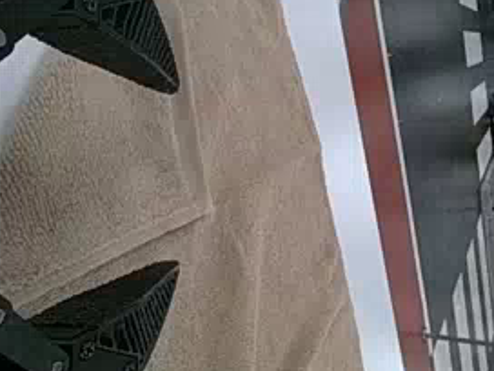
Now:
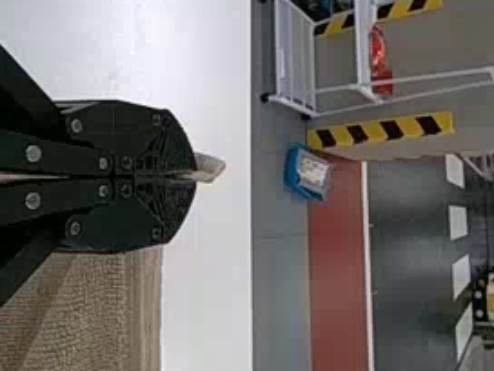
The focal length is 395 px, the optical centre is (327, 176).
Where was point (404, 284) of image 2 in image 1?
[426, 112]
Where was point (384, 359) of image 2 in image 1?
[415, 179]
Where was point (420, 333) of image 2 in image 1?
[445, 157]
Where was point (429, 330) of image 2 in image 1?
[453, 154]
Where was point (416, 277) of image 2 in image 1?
[437, 105]
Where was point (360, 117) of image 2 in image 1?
out of view
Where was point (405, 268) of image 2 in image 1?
[426, 97]
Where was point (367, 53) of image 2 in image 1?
out of view
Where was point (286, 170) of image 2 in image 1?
hidden
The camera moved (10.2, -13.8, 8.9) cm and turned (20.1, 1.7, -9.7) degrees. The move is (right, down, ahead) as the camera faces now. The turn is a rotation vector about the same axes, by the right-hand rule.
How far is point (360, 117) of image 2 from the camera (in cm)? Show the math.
Same point in image 1: out of view, so can't triangulate
Depth by eye ≈ 206.9 cm
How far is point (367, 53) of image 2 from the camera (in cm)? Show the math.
Same point in image 1: out of view, so can't triangulate
Depth by eye ≈ 181.5 cm
